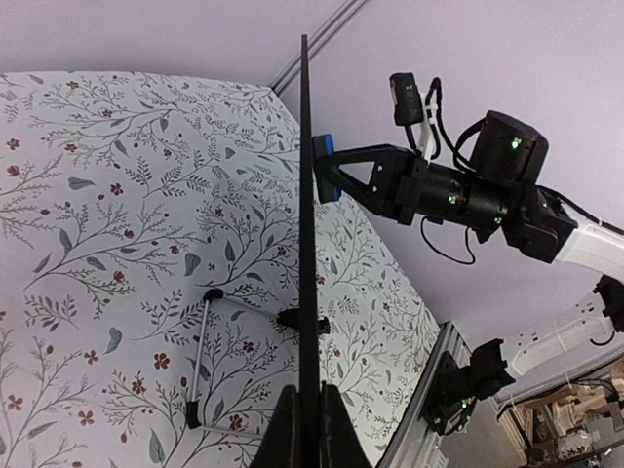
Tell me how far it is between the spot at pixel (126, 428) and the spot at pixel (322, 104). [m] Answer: approx. 0.747 m
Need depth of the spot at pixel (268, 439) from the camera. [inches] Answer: approx. 2.5 in
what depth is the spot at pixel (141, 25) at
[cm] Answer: approx. 40.8 cm
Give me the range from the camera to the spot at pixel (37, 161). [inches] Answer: approx. 10.9 in
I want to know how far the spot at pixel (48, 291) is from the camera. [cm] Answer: approx. 23.2 cm
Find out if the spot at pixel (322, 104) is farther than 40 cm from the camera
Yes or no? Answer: yes
